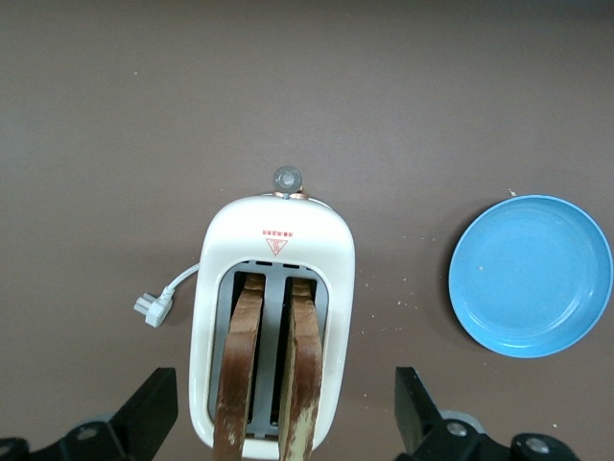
Input: Horizontally, is the gripper on the left of the toaster located at (273, 317)? True or false?
Output: false
Input: Would driving the gripper straight ahead bring it within 10 mm of the bread slices located at (303, 373)? True or false?
Output: false
Input: Would the gripper's fingertips stop short of the bread slices located at (303, 373) on a forward move of 28 mm? True or false?
Output: true
Input: If we drive the gripper forward 100 mm, do the fingertips go past the point where they'd be even with the toaster located at (273, 317)? True or false?
Output: false
